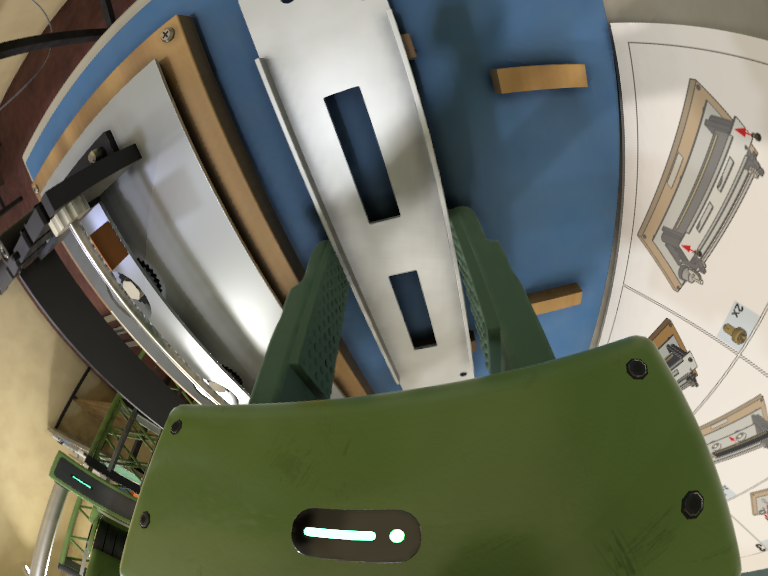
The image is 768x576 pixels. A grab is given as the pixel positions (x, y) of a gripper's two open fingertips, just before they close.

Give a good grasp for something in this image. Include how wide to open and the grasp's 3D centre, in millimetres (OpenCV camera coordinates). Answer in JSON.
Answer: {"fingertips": [[529, 39], [543, 114]], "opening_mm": 33, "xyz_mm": [62, -85, 91]}

